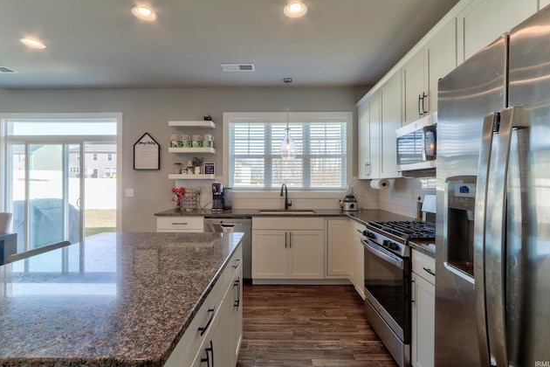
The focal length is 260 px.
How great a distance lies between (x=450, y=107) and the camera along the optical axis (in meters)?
1.08

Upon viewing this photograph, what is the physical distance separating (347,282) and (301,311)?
92 centimetres

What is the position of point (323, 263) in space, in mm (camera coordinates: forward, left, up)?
(3156, -594, -980)

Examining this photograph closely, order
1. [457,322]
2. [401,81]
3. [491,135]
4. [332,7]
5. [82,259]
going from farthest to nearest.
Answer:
[401,81] > [332,7] > [82,259] > [457,322] > [491,135]

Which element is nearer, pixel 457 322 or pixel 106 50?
pixel 457 322

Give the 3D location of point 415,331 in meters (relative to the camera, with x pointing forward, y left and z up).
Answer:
(1.63, -0.89, -0.94)

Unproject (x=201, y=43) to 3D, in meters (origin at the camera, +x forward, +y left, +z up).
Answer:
(2.53, 0.72, 1.38)

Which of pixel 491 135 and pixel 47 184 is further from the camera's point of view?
pixel 47 184

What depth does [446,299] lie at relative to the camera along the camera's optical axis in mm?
1132

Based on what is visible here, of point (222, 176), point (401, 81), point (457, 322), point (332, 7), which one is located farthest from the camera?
point (222, 176)

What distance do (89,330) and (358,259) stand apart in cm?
261

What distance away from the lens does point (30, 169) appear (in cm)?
386

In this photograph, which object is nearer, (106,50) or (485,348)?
(485,348)

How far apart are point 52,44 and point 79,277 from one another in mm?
2756

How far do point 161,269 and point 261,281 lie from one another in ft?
7.53

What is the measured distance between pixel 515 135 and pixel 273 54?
2.45 m

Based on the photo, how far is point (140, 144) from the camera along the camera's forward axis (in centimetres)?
376

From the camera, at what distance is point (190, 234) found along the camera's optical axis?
6.09 ft

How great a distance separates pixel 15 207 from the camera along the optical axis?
3.87 meters

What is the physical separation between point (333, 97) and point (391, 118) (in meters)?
1.31

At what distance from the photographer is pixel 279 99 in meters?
3.71

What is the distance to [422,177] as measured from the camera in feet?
8.13

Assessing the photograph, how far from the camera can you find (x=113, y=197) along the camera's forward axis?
386 centimetres
